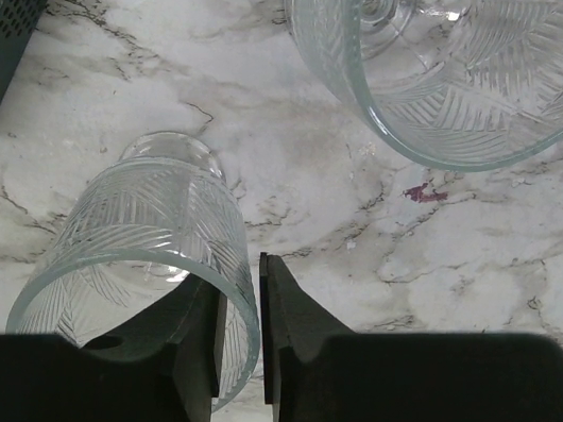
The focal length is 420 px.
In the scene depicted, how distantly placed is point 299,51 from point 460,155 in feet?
0.370

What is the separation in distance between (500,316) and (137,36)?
0.286 metres

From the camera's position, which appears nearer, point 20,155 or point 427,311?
point 20,155

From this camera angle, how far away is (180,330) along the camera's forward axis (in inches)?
3.10

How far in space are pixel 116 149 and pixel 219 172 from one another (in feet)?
0.168

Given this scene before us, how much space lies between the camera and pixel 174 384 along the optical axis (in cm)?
5.6

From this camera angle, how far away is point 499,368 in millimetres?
33

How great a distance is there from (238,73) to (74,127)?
0.265 ft

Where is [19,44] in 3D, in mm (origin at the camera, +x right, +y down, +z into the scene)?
(-104, -66, 159)

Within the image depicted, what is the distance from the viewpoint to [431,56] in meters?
0.200

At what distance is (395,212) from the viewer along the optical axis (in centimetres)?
24.0

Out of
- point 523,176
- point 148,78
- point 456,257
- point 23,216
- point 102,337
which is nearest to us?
point 102,337

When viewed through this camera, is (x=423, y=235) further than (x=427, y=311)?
No

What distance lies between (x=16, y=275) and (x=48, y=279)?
0.156 m

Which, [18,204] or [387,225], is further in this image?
[387,225]

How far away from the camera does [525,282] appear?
0.281 meters

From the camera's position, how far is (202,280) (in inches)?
4.33

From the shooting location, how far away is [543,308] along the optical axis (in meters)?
0.297

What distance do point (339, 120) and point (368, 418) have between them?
0.622ft

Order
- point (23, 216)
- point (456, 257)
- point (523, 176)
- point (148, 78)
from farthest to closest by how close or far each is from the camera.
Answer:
point (456, 257) > point (523, 176) > point (23, 216) > point (148, 78)

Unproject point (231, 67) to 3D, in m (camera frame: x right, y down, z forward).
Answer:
(-0.023, -0.065, 0.189)

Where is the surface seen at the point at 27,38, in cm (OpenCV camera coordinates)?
(-10.4, -7.0, 16.4)

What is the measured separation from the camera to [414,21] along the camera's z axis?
191mm
